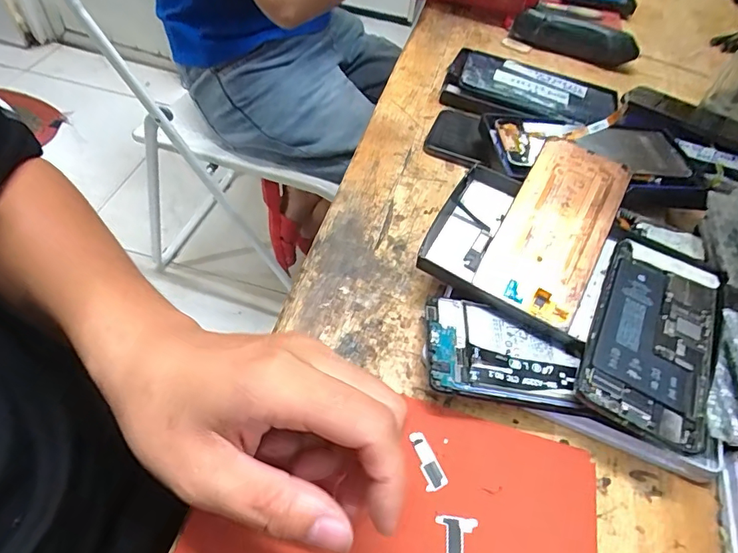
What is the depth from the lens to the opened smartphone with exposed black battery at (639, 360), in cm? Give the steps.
Edge pixels: (684, 262), (636, 433)
True span across the line of sight ≈ 10.8 cm
Span in pixels = √((684 - 636)² + (433 - 262)²) = 178 px
Focal length ≈ 480 px
Depth = focal length × true span / span in pixels = 480 × 10.8 / 178 = 29.1 cm
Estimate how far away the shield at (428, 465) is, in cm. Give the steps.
Edge pixels: (418, 431), (438, 490)
True span across the line of sight ≈ 3.4 cm
Span in pixels = √((438 - 418)² + (490 - 431)²) = 62 px
Depth = focal length × true span / span in pixels = 480 × 3.4 / 62 = 26.3 cm
